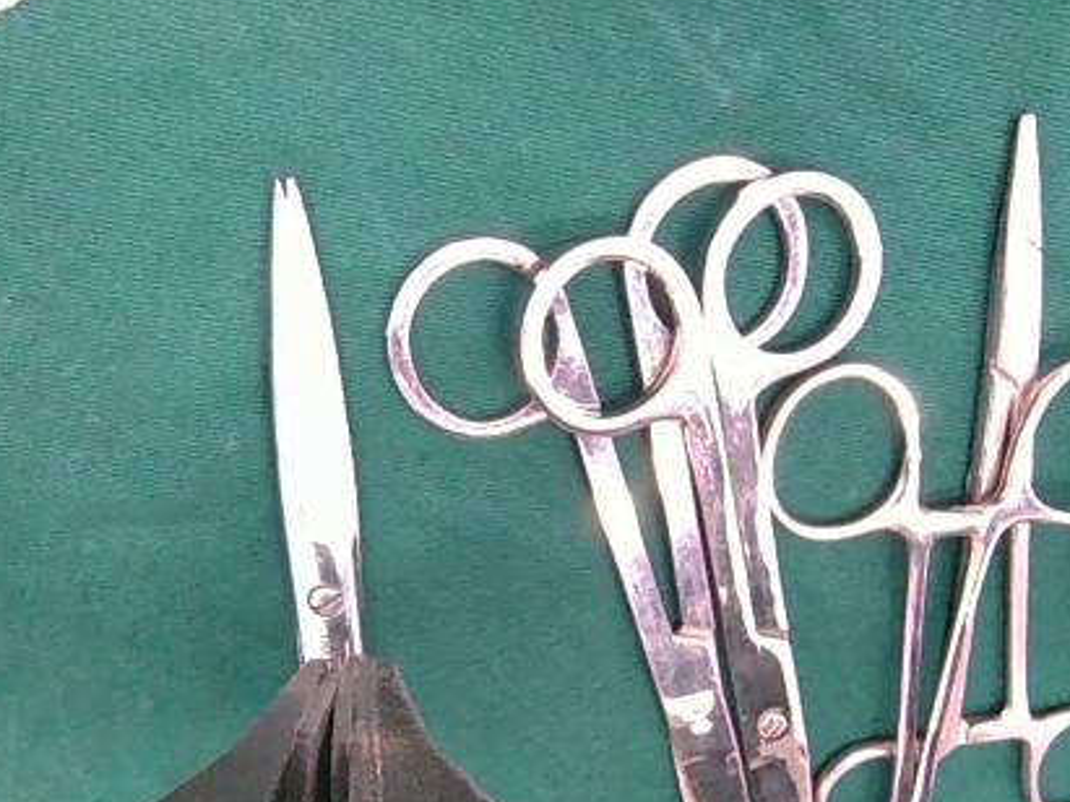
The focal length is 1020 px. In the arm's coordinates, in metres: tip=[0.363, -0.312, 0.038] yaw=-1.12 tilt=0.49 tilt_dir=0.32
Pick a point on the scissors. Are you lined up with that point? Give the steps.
Scissors: pixel (998, 514)
Spot straight below the gripper: (339, 635)
Gap right in the image ≈ 0.103 m
Gap up in the image ≈ 0.020 m
Image right, in the arm's axes = (cos(yaw), sin(yaw)) = (cos(-1.12), sin(-1.12)) = (0.436, -0.900)
Image up, in the arm's axes = (-sin(yaw), cos(yaw)) = (0.900, 0.436)
Move = gap right × image right + gap up × image up = 0.103 × (0.436, -0.900) + 0.020 × (0.900, 0.436) = (0.063, -0.084) m
Target = tip + move = (0.363, -0.312) + (0.063, -0.084) = (0.426, -0.396) m
Distance to move = √(0.063² + (-0.084)²) = 0.105 m
Lined up (within 0.02 m)? 0.105 ≥ 0.02, so no
